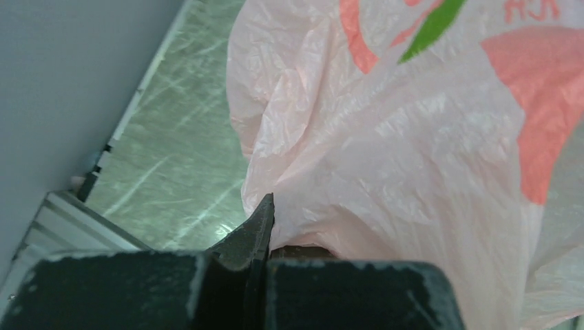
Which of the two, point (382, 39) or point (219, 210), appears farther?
point (219, 210)

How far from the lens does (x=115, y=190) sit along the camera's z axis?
1.151ft

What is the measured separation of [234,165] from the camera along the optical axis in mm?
336

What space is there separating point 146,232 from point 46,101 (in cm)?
16.8

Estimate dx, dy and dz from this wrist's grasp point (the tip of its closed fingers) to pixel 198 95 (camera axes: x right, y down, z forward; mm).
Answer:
(-101, -101, 194)

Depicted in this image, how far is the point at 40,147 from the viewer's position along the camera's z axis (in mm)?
308

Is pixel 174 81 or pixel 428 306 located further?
pixel 174 81

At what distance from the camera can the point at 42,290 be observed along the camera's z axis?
32 millimetres

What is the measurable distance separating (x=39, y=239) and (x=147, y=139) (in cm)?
18.1

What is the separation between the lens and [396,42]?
246 millimetres

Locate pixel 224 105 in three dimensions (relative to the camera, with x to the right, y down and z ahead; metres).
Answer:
(-0.076, -0.070, 0.340)

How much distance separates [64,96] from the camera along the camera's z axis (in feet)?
0.99

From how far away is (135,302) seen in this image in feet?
0.10

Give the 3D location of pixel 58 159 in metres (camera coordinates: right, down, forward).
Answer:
(-0.266, -0.009, 0.337)

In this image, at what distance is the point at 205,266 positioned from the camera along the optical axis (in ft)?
0.11

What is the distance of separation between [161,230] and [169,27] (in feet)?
0.84

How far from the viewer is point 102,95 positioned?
13.67 inches

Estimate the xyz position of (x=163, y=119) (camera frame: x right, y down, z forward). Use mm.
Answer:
(-150, -56, 347)

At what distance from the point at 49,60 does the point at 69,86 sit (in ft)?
0.11

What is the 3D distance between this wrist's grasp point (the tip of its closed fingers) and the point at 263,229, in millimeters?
52

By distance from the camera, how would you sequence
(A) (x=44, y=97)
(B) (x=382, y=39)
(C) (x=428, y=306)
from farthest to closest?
(A) (x=44, y=97) > (B) (x=382, y=39) > (C) (x=428, y=306)

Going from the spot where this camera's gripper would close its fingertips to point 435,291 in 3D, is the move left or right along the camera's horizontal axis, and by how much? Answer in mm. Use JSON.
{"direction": "right", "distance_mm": 22}

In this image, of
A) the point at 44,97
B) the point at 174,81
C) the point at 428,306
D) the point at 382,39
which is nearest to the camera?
the point at 428,306

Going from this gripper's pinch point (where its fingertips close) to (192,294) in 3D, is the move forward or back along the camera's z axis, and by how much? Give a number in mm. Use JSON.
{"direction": "back", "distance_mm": 117}

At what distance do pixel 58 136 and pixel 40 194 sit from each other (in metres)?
0.08

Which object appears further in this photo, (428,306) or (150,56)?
(150,56)

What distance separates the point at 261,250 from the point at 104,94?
0.36 m
